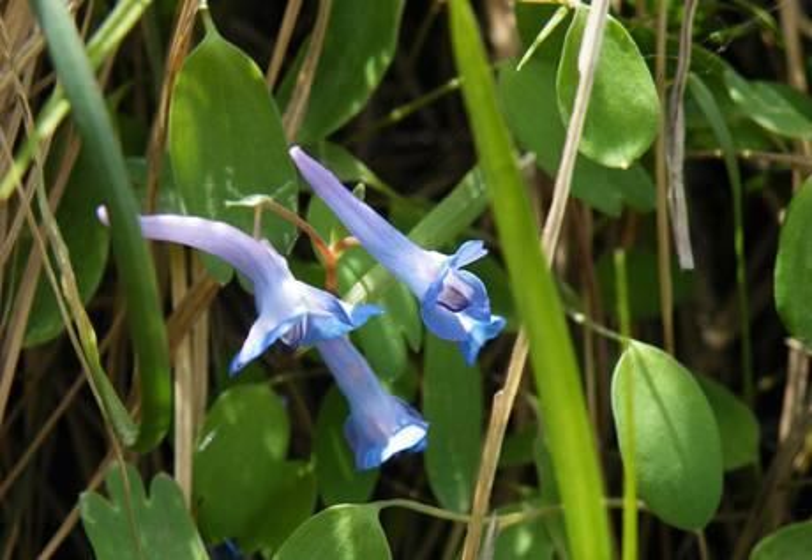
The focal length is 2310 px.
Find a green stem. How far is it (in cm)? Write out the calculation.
Position in the image: (738, 223)
Edges: (703, 82), (752, 400)
Apparent span = sqrt((752 - 703)^2 + (400 - 82)^2) = 322 px
True span ≈ 2.9 cm
Distance = focal length * true span / apparent span = 2310 * 2.9 / 322 = 20.8 cm
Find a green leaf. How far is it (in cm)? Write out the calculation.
Position in the image: (228, 142)
Edges: (207, 32), (230, 276)
Apparent span = sqrt((230 - 207)^2 + (276 - 32)^2) = 245 px
True span ≈ 2.1 cm
Distance = focal length * true span / apparent span = 2310 * 2.1 / 245 = 19.8 cm
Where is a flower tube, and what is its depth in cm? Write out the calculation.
Position in the image: (270, 285)
Edges: (101, 207), (341, 334)
Apparent span = sqrt((341 - 101)^2 + (334 - 207)^2) = 272 px
True span ≈ 2.1 cm
Distance = focal length * true span / apparent span = 2310 * 2.1 / 272 = 17.8 cm
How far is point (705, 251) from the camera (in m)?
0.26
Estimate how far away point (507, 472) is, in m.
0.23
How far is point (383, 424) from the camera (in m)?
0.19
